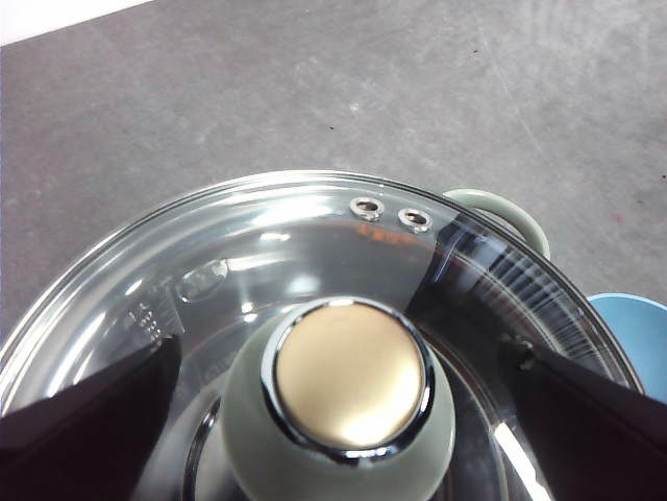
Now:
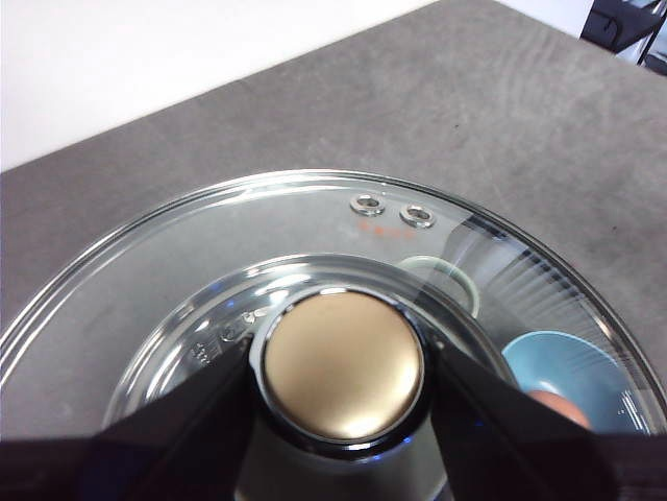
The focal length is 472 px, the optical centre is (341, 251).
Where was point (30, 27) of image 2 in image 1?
out of view
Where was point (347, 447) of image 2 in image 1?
moved
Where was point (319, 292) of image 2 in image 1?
moved
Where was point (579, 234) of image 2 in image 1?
[625, 182]
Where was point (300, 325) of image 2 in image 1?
moved
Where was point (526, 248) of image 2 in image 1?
moved
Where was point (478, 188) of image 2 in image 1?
[504, 124]
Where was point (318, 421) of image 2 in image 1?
moved
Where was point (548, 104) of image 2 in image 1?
[579, 33]
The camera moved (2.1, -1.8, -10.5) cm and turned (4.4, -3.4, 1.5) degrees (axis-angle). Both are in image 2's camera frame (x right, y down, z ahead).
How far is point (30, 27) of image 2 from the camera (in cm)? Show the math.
Same point in image 1: out of view, so can't triangulate
Depth ≈ 50.8 cm
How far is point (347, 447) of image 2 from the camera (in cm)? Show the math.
Same point in image 1: it moved, so can't triangulate
Depth ≈ 9.6 cm
